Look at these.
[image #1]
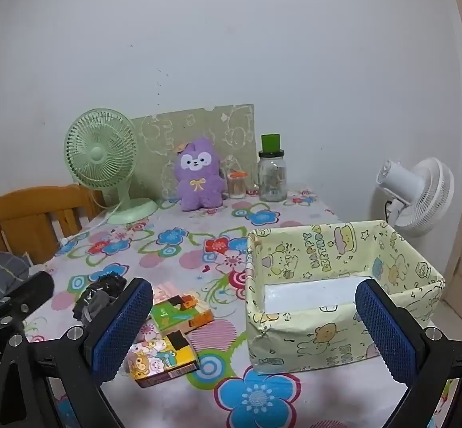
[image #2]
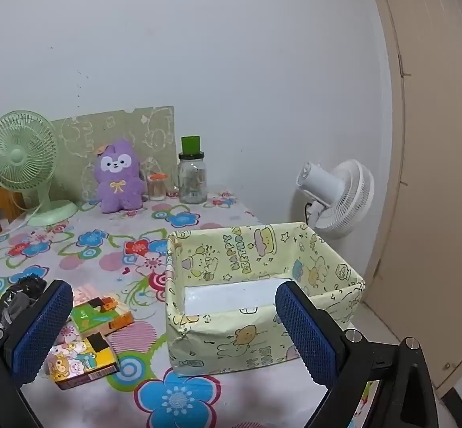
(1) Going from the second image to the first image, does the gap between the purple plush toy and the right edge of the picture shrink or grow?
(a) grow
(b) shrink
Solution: (b)
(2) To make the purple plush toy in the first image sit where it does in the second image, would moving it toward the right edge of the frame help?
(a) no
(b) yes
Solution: (a)
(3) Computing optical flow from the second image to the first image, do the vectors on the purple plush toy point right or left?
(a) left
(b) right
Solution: (b)
